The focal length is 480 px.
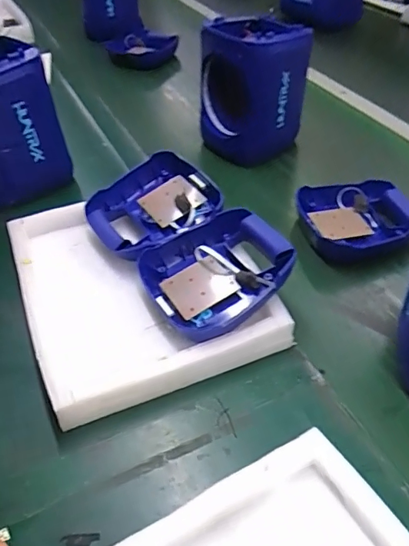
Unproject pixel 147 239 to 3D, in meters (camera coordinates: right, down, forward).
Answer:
(-0.077, -0.046, 0.664)

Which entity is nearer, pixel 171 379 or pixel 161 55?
pixel 171 379

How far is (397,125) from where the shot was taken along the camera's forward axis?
115.1 centimetres

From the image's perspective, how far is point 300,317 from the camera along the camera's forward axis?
0.634 metres

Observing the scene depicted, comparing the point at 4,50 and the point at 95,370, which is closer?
the point at 95,370

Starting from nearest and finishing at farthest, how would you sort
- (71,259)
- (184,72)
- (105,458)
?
(105,458) → (71,259) → (184,72)

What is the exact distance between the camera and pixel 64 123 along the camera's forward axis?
3.219 feet

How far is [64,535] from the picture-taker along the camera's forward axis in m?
0.439

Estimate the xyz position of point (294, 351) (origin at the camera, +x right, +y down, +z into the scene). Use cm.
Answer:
(11.2, 9.8, 59.3)

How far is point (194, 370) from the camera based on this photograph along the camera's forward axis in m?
0.541

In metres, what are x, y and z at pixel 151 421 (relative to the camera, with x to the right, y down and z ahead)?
(-0.058, 0.163, 0.523)

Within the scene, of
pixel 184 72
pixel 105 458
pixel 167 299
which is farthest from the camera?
pixel 184 72

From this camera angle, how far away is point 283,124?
35.63 inches

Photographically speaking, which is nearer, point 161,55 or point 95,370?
point 95,370

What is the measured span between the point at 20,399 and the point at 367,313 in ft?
1.475

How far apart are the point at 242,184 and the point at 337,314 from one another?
0.450 meters

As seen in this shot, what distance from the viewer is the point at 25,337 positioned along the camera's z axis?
0.599 metres

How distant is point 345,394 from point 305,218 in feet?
1.029

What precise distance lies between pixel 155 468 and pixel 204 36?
0.723 m

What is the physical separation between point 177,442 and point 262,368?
0.445 feet

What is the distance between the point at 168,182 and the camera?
74.7 centimetres

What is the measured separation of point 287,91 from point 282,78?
38 mm

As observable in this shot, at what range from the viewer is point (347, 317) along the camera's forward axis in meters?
0.644
